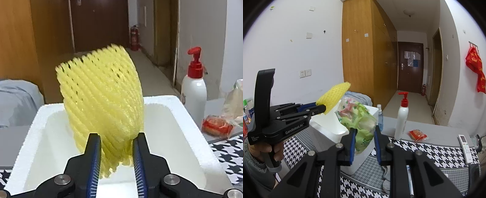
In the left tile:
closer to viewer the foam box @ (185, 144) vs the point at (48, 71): the foam box @ (185, 144)
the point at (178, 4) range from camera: 1.91 m
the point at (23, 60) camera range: 1.26 m
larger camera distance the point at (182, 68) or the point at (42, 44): the point at (182, 68)
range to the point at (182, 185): 0.08 m
